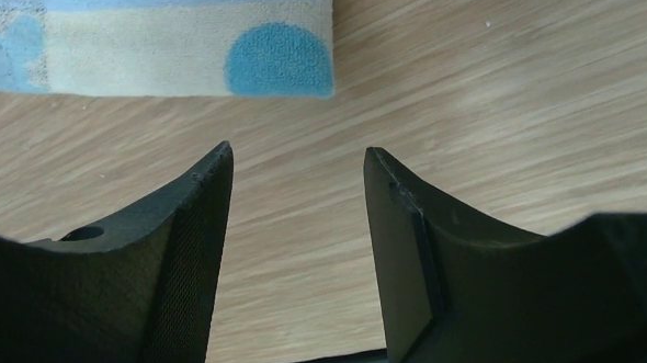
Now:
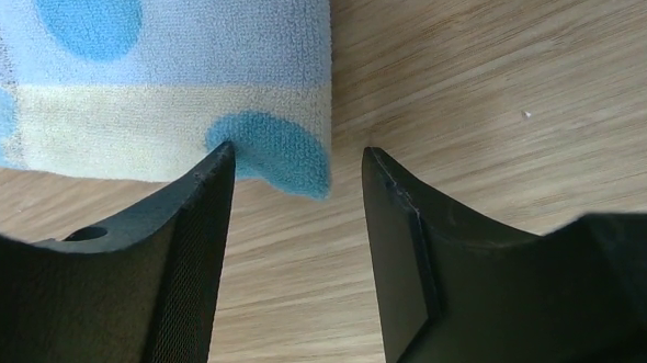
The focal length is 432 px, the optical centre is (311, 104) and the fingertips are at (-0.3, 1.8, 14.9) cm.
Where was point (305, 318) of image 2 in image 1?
[298, 230]
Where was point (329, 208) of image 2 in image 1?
[324, 120]
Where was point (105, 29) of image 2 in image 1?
out of view
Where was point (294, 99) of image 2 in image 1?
[304, 8]
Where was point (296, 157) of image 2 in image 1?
[307, 58]
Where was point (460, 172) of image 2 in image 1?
[434, 78]
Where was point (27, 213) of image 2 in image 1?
[35, 150]
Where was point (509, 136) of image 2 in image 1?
[474, 43]
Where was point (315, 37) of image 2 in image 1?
out of view
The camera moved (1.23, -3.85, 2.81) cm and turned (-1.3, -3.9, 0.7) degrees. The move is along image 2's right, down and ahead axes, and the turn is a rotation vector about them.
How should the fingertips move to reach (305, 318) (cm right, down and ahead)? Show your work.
Same point in image 1: (298, 230)
Lens distortion: small
Corrected for the turn = (298, 230) rotated by (1.3, 3.9, -0.7) degrees = (329, 219)
Shift in y = 219 − 318 = -99 px
Pixels from centre = 219 − 104 = 115 px
Depth = (focal length × move down − pixels from centre × move ahead) / shift = (432 × (-3.85) − 115 × 2.81) / (-99) = (-1663.2 − 323.15) / (-99) = -1986.35 / (-99) = 20.1 cm
Right of the camera = (x − centre x) × depth / focal length = (305 − 311) × 20.1 / 432 = -0.3 cm
Down from the camera = (y − centre y) × depth / focal length = (318 − 104) × 20.1 / 432 = 10.0 cm
Offset = (right, down, depth) − fingertips = (-0.3, 10.0, 20.1) − (-0.3, 1.8, 14.9) = (0.0, 8.2, 5.2) cm
Between the fingers? no
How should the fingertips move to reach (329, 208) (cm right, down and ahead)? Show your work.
Same point in image 1: (324, 120)
Lens distortion: small
Corrected for the turn = (324, 120) rotated by (1.3, 3.9, -0.7) degrees = (354, 110)
Shift in y = 110 − 208 = -98 px
Pixels from centre = 110 − 104 = 6 px
Depth = (focal length × move down − pixels from centre × move ahead) / shift = (432 × (-3.85) − 6 × 2.81) / (-98) = (-1663.2 − 16.86) / (-98) = -1680.06 / (-98) = 17.1 cm
Right of the camera = (x − centre x) × depth / focal length = (329 − 311) × 17.1 / 432 = 0.7 cm
Down from the camera = (y − centre y) × depth / focal length = (208 − 104) × 17.1 / 432 = 4.1 cm
Offset = (right, down, depth) − fingertips = (0.7, 4.1, 17.1) − (-0.3, 1.8, 14.9) = (1.0, 2.3, 2.2) cm
Between the fingers? no
